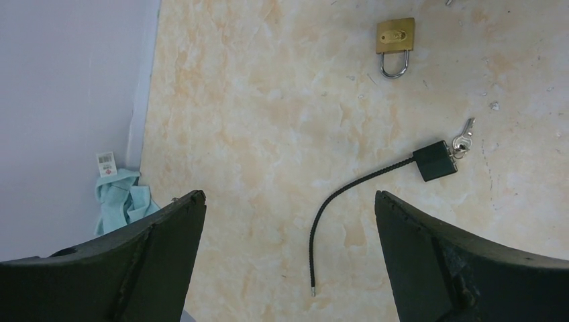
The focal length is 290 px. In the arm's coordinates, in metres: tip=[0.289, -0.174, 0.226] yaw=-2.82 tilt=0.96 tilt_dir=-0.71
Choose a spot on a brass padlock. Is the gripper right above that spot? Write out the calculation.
Brass padlock: pixel (396, 30)
Where the gripper would land: (400, 165)
Error right in the picture ≈ -0.006 m
Error up in the picture ≈ 0.139 m
Picture right, in the arm's axes = (cos(yaw), sin(yaw)) = (cos(-2.82), sin(-2.82)) = (-0.949, -0.316)
Picture up, in the arm's axes = (-sin(yaw), cos(yaw)) = (0.316, -0.949)
Move = error right × picture right + error up × picture up = -0.006 × (-0.949, -0.316) + 0.139 × (0.316, -0.949) = (0.050, -0.130) m
New position = tip + move = (0.289, -0.174) + (0.050, -0.130) = (0.339, -0.304) m
Distance to move = √(0.050² + (-0.130)²) = 0.139 m
Lined up (within 0.02 m)? 0.139 ≥ 0.02, so no
